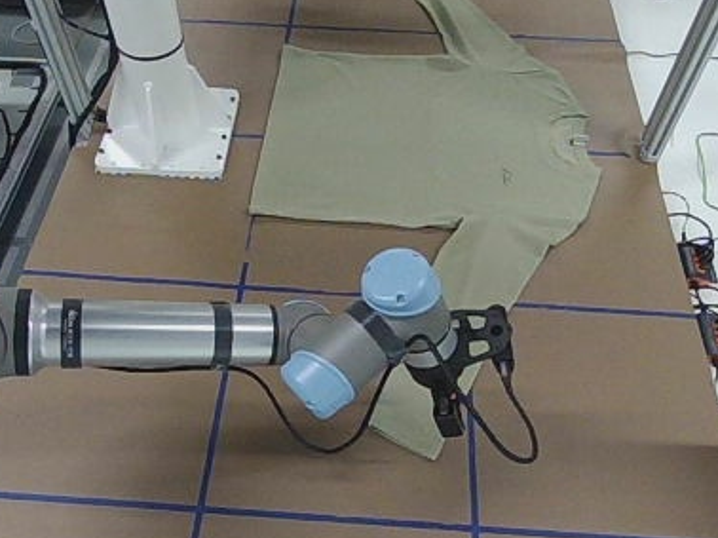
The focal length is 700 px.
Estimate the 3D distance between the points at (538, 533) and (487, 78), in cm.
103.2
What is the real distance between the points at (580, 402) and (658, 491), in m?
0.172
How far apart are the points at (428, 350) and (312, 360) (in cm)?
14.0
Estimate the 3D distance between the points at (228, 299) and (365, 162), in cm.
43.0
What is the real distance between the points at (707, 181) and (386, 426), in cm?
99.7
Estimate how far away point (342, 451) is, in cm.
106.8
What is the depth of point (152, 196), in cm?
138.5
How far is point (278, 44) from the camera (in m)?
1.676
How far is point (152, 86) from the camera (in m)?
1.315
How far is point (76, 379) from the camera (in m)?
1.148
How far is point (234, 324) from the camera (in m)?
0.808
